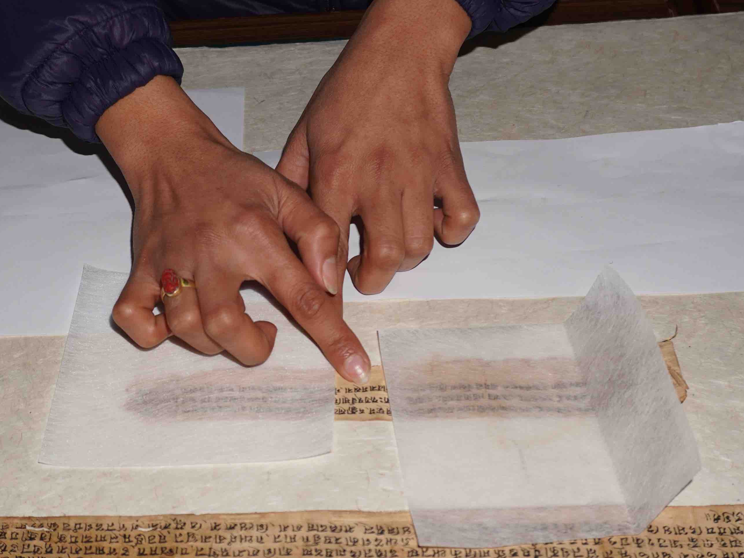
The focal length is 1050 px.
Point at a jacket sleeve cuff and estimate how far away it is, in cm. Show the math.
Position in the image: (115, 81)
Edge pixels: (61, 120), (167, 43)
Size in the image = √((167 - 61)² + (120 - 43)²) = 131 px
Physical size ≈ 7.0 cm
Distance from the camera = focal length × physical size / size in the image = 1050 × 7.0 / 131 = 56.1 cm
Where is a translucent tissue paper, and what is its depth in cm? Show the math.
Position in the image: (537, 425)
Edge pixels: (394, 439), (684, 414)
Size in the image = √((684 - 394)² + (439 - 414)²) = 291 px
Physical size ≈ 12.8 cm
Distance from the camera = focal length × physical size / size in the image = 1050 × 12.8 / 291 = 46.2 cm
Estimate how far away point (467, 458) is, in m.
0.46
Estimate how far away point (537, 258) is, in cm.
53.7
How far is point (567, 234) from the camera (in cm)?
54.6
